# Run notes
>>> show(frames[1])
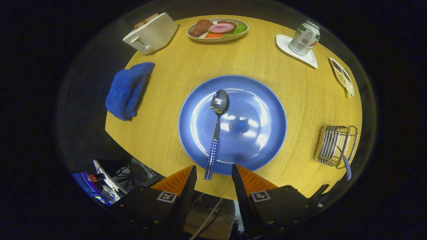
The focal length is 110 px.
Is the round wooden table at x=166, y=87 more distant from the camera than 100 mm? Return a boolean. True
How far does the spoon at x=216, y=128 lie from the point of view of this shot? 209 mm
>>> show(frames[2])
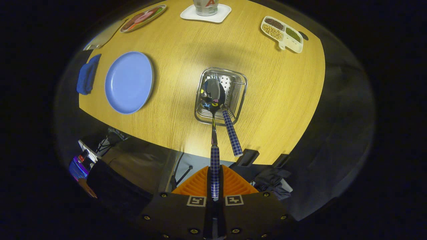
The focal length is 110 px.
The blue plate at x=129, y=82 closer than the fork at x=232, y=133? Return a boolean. False
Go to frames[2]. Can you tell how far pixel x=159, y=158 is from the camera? 406 mm
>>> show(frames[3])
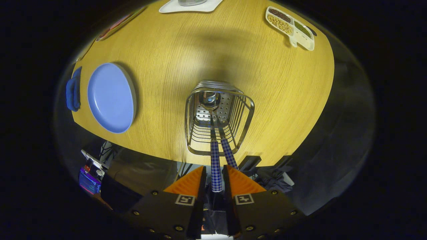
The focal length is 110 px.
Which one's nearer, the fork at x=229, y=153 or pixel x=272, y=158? The fork at x=229, y=153
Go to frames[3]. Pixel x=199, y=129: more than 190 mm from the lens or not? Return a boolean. True
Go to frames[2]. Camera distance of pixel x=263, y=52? 209 mm
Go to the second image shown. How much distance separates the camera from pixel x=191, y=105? 277 mm
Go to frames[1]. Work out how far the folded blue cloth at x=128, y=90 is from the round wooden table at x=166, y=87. 109 mm
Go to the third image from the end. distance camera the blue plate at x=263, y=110 199 mm
